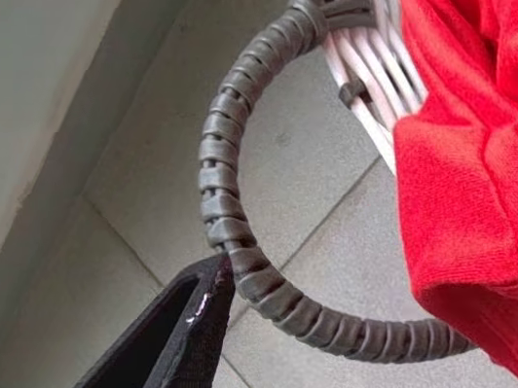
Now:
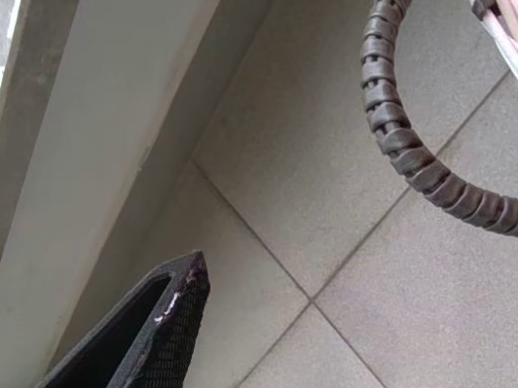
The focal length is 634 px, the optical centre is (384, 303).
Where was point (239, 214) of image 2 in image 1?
[135, 253]
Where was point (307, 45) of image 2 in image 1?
[204, 80]
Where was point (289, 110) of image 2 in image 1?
[187, 147]
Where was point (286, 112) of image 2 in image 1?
[184, 149]
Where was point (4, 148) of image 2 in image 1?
out of view
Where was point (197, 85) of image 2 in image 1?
[84, 118]
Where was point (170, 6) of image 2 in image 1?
[46, 37]
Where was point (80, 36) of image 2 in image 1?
out of view
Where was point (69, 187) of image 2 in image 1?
out of view
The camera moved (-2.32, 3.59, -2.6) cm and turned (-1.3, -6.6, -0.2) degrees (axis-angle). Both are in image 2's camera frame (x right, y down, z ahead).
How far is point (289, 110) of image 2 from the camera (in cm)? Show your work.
Same point in image 1: (187, 147)
Lens distortion: small
Without the rotation = (187, 147) rotated by (1.3, 6.6, 0.2) degrees = (264, 136)
Shift in y = 136 - 110 = 26 px
Pixels from centre = 136 - 303 = -167 px
Depth = (focal length * move down - pixels from centre * move ahead) / shift = (634 * 3.59 - (-167) * (-2.6)) / 26 = (2276.06 - 434.2) / 26 = 1841.86 / 26 = 70.8 cm
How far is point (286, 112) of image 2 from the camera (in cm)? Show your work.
Same point in image 1: (184, 149)
Lens distortion: small
Without the rotation = (184, 149) rotated by (1.3, 6.6, 0.2) degrees = (261, 138)
Shift in y = 138 - 112 = 26 px
Pixels from centre = 138 - 303 = -165 px
Depth = (focal length * move down - pixels from centre * move ahead) / shift = (634 * 3.59 - (-165) * (-2.6)) / 26 = (2276.06 - 429) / 26 = 1847.06 / 26 = 71.0 cm
